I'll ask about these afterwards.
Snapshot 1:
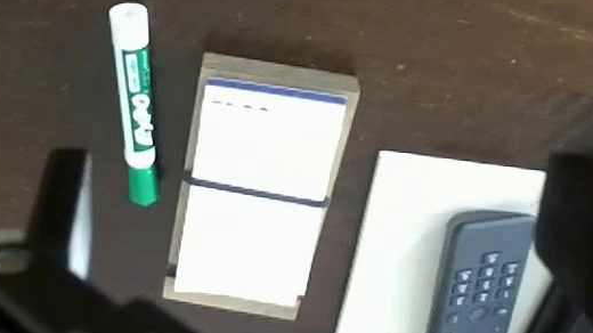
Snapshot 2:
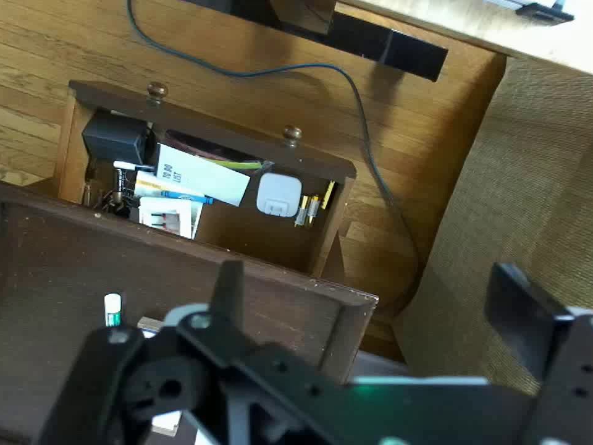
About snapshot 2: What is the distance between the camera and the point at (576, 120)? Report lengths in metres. approx. 0.745m
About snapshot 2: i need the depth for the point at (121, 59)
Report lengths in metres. approx. 1.147m
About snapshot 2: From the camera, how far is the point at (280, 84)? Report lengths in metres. approx. 1.143m
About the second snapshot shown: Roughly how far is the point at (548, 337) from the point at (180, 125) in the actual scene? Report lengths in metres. approx. 0.496m
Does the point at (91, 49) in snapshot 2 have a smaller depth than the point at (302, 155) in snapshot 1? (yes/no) no
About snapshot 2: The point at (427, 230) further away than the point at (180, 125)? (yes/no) yes
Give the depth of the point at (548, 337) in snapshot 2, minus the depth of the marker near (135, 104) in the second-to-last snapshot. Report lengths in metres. -0.302m
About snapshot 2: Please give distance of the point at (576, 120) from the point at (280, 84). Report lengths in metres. approx. 0.655m
